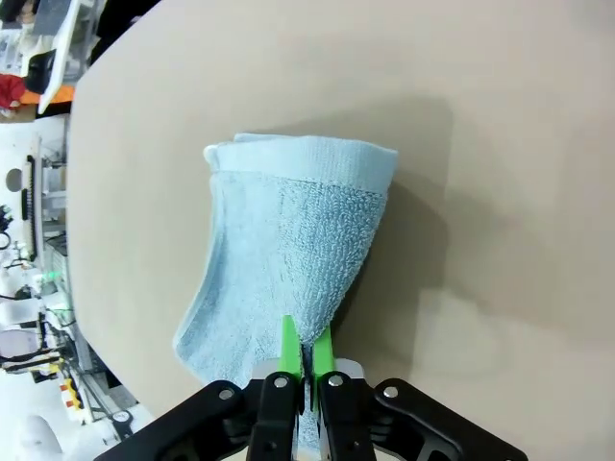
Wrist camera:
What's the as-the-crow-flies distance from point column 538, row 110 to point column 314, row 240? Give it in metres. Leave out the unit.
=> 0.123
In this image, which is closer: point column 72, row 241 or point column 314, row 240?
=> point column 314, row 240
Depth reading at point column 549, row 218? Give it in metres. Leave out the unit.
=> 0.132
For this image, determine the depth of point column 307, row 34. Give it in metres. Leave out the unit.
=> 0.206
What depth does the camera see point column 271, row 372 at? Give it in metres. Leave out the unit.
=> 0.119
